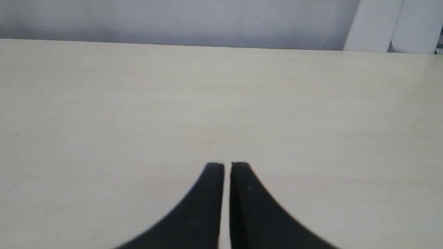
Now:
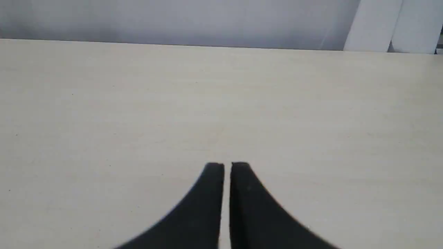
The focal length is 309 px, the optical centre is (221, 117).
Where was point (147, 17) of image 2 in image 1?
[147, 17]
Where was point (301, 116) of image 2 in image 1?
[301, 116]
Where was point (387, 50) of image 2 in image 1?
[387, 50]
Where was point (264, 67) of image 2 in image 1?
[264, 68]
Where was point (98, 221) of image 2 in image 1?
[97, 221]
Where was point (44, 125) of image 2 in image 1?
[43, 124]
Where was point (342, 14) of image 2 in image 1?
[342, 14]
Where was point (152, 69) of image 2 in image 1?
[151, 69]
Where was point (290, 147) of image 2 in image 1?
[290, 148]
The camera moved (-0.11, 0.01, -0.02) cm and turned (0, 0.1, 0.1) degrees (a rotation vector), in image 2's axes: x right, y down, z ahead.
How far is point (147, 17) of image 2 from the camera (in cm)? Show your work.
Same point in image 1: (147, 17)
Lens distortion: small
Without the rotation = (147, 17) rotated by (0, -0.1, -0.1) degrees = (146, 17)
Parallax in x = 146 - 147 = -1 px, too small to triangulate
Depth by eye: about 67.8 cm
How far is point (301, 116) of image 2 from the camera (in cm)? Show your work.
Same point in image 1: (301, 116)
Lens distortion: small
Without the rotation = (301, 116) rotated by (0, -0.1, -0.1) degrees = (300, 116)
Parallax in x = 300 - 301 = -1 px, too small to triangulate
Depth by eye: about 46.7 cm
